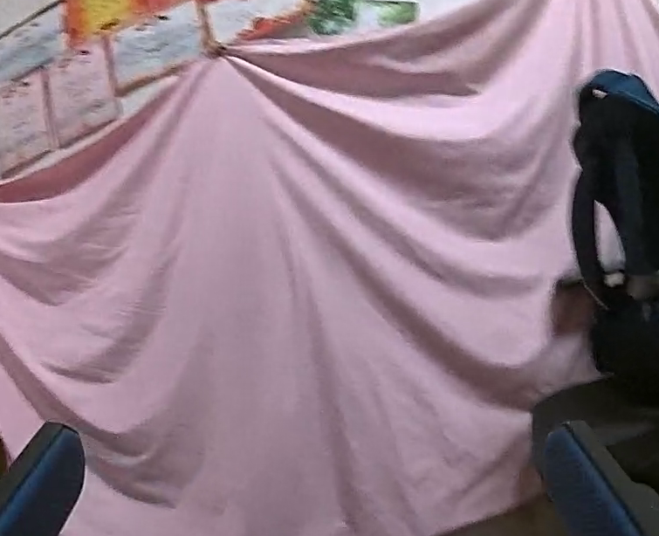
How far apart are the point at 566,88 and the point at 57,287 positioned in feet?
4.041

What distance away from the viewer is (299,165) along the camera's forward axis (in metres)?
1.126

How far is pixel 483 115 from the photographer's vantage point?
1.071m

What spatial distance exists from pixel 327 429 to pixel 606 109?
791mm

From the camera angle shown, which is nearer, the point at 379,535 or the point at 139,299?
the point at 379,535

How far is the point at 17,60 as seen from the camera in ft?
4.215

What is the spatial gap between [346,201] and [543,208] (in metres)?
0.413

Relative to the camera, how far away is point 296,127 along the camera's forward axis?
113.9cm

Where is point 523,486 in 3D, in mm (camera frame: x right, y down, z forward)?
(400, 444, 983)

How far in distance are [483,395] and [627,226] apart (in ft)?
1.741

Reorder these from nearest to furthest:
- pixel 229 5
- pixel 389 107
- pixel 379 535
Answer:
pixel 379 535 → pixel 389 107 → pixel 229 5

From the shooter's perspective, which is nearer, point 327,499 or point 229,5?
point 327,499

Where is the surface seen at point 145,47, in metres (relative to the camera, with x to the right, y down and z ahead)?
(-0.462, -0.562, 1.225)

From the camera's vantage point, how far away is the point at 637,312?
0.626 meters

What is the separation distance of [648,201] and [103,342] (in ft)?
3.467

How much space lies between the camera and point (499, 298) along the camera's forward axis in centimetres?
103.7

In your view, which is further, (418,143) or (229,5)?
(229,5)

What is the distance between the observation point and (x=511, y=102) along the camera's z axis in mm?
1065

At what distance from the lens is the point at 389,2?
115.6 centimetres

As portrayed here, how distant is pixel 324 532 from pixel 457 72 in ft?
3.393

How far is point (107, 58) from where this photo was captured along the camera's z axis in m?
1.239

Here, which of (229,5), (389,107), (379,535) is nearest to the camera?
(379,535)

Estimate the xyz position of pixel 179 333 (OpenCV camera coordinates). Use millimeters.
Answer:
(-317, 139, 1100)
